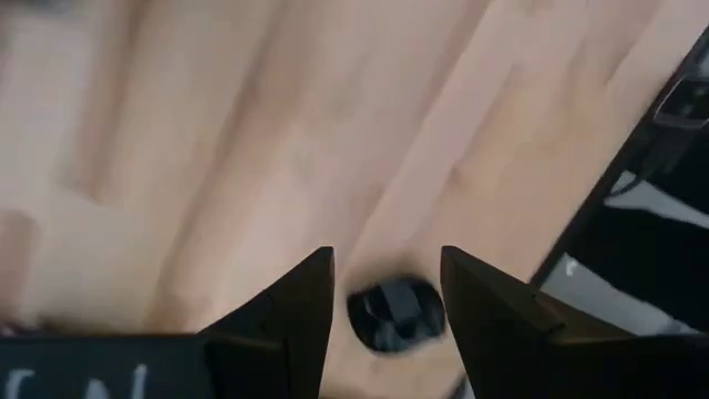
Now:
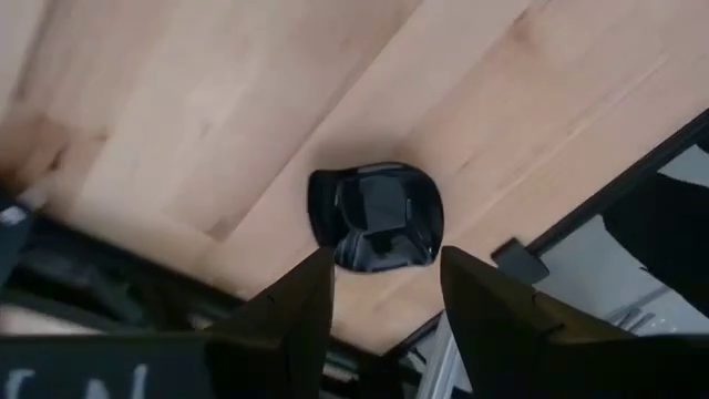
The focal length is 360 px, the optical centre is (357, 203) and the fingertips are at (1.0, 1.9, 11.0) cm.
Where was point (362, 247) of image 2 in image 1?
[391, 334]
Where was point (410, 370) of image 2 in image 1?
out of view
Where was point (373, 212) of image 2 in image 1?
[395, 310]
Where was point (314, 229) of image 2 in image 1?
[357, 334]
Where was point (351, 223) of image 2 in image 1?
[381, 318]
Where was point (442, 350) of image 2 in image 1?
out of view
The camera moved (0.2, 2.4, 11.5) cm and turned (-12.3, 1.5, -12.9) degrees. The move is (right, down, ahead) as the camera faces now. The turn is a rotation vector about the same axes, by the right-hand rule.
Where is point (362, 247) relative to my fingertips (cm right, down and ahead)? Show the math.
Match in image 1: (391, 334)
Lens distortion: small
With the camera's turn undone = (391, 334) rotated by (12.3, -1.5, 12.9) degrees = (360, 255)
Parallax in y = 255 - 247 = 8 px, too small to triangulate
Depth ~ 24.3 cm
Right of the camera = (x - centre x) * depth / focal length = (362 - 357) * 24.3 / 360 = 0.3 cm
Down from the camera = (y - centre y) * depth / focal length = (247 - 203) * 24.3 / 360 = 3.0 cm
From the fingertips = (right, down, depth) - fingertips = (0.3, 3.0, 24.3) - (1.0, 1.9, 11.0) = (-0.7, 1.1, 13.3) cm
If I closed now, would that point be between the fingertips? no
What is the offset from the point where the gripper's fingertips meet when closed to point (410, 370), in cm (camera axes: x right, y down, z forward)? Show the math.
Match in image 1: out of view, so can't triangulate
Depth ~ 31.4 cm
Right of the camera ~ 4.7 cm
Down from the camera ~ 14.7 cm
From the fingertips = (right, down, depth) - fingertips = (4.7, 14.7, 31.4) - (1.0, 1.9, 11.0) = (3.7, 12.8, 20.4) cm
If I closed now, would that point be between the fingertips? no
